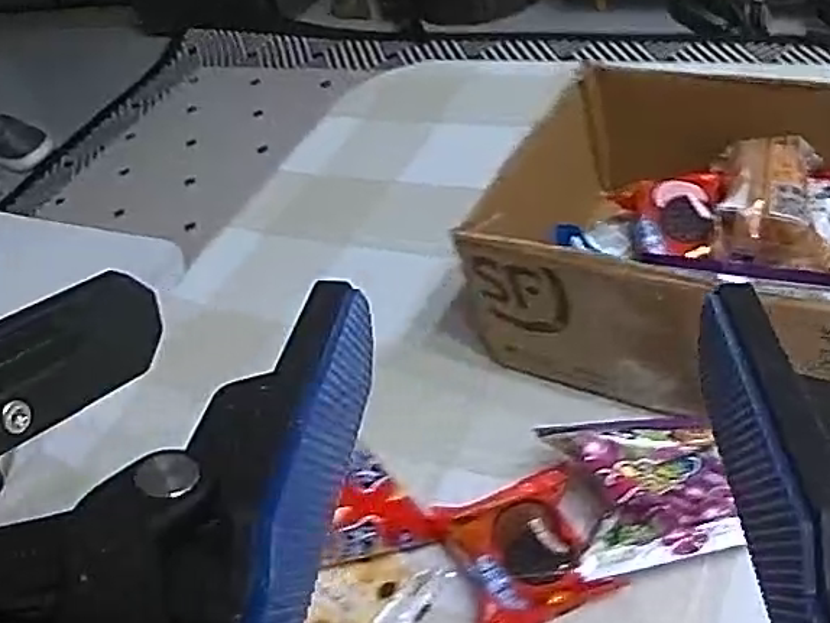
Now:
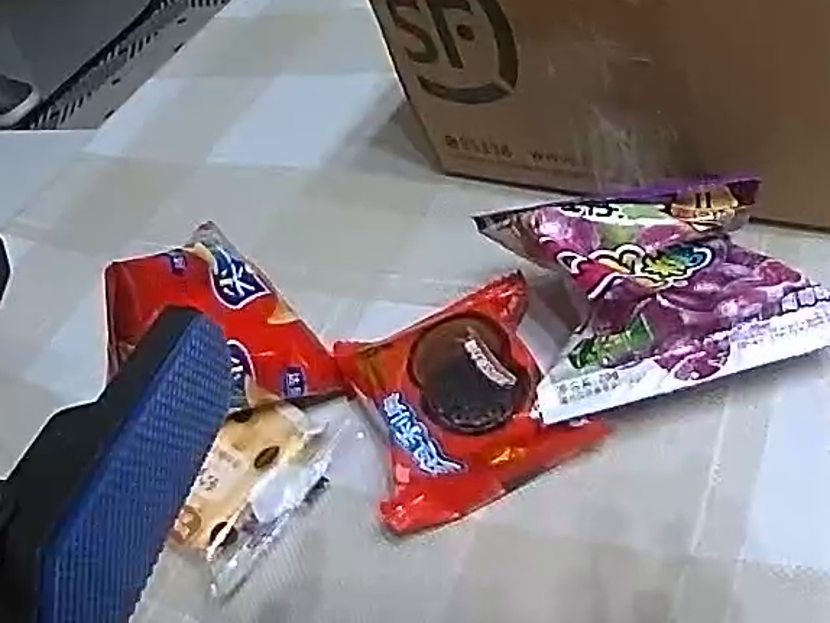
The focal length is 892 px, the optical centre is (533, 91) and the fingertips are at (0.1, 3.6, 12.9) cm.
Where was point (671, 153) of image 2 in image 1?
[676, 388]
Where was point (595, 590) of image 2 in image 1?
out of view
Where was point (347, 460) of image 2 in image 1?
[444, 592]
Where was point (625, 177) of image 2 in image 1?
[642, 397]
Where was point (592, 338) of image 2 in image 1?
[618, 526]
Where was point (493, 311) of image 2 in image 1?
[547, 496]
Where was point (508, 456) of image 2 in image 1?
[560, 598]
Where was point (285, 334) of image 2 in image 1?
[399, 507]
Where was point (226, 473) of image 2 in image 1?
[357, 599]
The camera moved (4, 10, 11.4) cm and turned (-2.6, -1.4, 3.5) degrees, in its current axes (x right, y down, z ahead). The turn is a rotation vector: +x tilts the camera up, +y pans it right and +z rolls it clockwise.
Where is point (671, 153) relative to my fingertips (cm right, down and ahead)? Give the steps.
In image 1: (676, 388)
Lens distortion: too large to triangulate
Depth by eye ≈ 31.3 cm
Right of the camera = (x - centre x) · depth / focal length = (671 - 533) · 31.3 / 892 = 4.8 cm
Down from the camera = (y - centre y) · depth / focal length = (153 - 91) · 31.3 / 892 = 2.2 cm
From the fingertips = (right, down, depth) - fingertips = (4.8, 2.2, 31.3) - (0.1, 3.6, 12.9) = (4.7, -1.4, 18.4) cm
Is that point where the fingertips would close? no
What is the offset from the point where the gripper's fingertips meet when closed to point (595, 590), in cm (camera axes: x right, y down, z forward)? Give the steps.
In image 1: out of view, so can't triangulate
Depth by eye ≈ 20.8 cm
Right of the camera ≈ 1.6 cm
Down from the camera ≈ 13.1 cm
From the fingertips = (right, down, depth) - fingertips = (1.6, 13.1, 20.8) - (0.1, 3.6, 12.9) = (1.5, 9.5, 7.9) cm
Is that point where the fingertips would close? no
